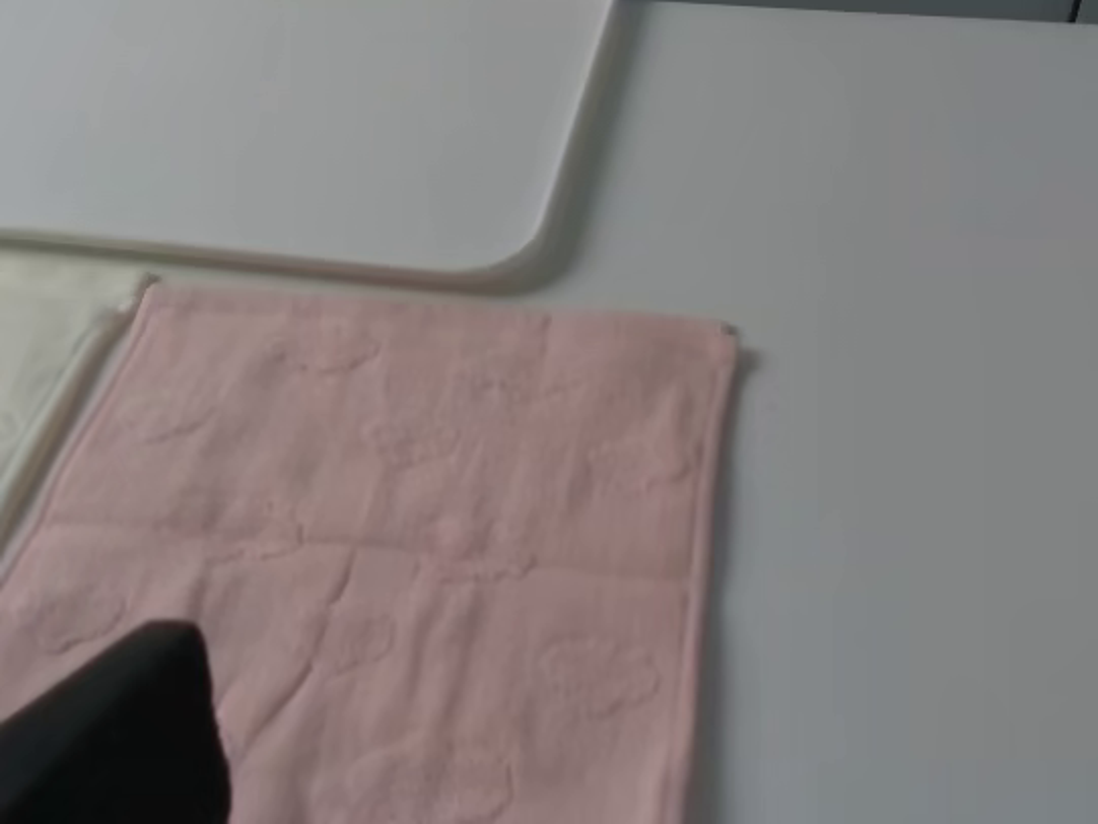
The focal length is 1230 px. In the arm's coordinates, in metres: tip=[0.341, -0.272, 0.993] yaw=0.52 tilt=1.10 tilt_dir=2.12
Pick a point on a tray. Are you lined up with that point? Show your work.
Tray: at (532, 246)
Where the gripper would land if lowered vertically: below the picture
Offset right in the picture ≈ -0.054 m
Offset up in the picture ≈ 0.302 m
Picture right, in the arm's axes = (cos(yaw), sin(yaw)) = (cos(0.52), sin(0.52)) = (0.868, 0.497)
Picture up, in the arm's axes = (-sin(yaw), cos(yaw)) = (-0.497, 0.868)
Move = offset right × picture right + offset up × picture up = -0.054 × (0.868, 0.497) + 0.302 × (-0.497, 0.868) = (-0.197, 0.235) m
New position = tip + move = (0.341, -0.272) + (-0.197, 0.235) = (0.144, -0.037) m
Length of the move = √((-0.197)² + 0.235²) = 0.307 m
Lined up (within 0.02 m)? 0.307 ≥ 0.02, so no
